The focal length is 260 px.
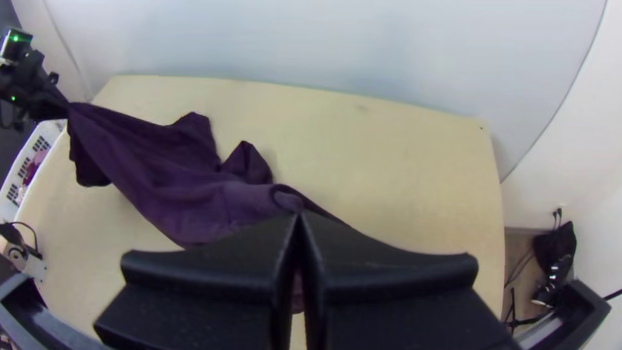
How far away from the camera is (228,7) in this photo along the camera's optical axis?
467 mm

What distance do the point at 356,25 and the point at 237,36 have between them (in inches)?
11.41

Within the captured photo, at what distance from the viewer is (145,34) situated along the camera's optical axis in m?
0.557

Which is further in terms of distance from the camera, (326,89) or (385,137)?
(326,89)

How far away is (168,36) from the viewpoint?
1.824ft

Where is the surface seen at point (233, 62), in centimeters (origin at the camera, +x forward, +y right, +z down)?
(61.1, -20.7, -29.7)

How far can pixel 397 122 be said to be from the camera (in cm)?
50.4

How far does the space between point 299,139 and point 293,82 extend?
22.4 cm

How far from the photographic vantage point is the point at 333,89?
62.1 centimetres

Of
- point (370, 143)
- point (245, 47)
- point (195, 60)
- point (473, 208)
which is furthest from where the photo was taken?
point (195, 60)

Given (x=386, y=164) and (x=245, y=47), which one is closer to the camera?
(x=386, y=164)

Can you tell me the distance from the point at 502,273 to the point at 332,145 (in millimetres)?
403

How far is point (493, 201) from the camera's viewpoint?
393 mm

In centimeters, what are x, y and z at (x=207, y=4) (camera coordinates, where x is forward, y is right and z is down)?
(46.5, -24.3, -39.5)

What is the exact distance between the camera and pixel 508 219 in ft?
3.241

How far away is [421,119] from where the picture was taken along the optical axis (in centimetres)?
50.6

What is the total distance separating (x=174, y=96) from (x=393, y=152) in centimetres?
56.1

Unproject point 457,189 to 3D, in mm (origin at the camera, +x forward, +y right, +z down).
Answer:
(414, 269, 31)

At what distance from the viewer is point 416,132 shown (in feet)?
1.597

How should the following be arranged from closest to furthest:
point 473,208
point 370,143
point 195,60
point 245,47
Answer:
point 473,208, point 370,143, point 245,47, point 195,60

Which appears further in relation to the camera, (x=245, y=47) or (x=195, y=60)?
(x=195, y=60)

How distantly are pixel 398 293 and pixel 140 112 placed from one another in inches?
28.86

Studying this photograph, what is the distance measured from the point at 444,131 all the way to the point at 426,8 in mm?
259
